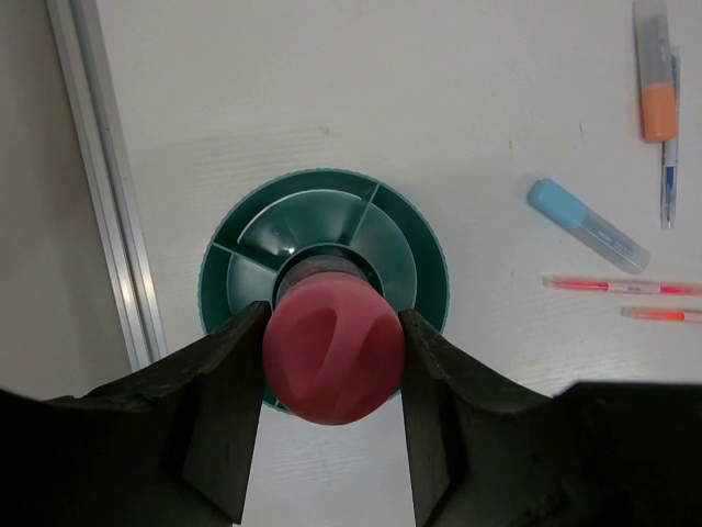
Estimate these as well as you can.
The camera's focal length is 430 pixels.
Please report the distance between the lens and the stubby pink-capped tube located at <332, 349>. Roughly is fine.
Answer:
approx. 12 cm
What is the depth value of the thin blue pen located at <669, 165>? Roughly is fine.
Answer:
approx. 37 cm
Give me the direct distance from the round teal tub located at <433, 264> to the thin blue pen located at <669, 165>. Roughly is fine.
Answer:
approx. 26 cm
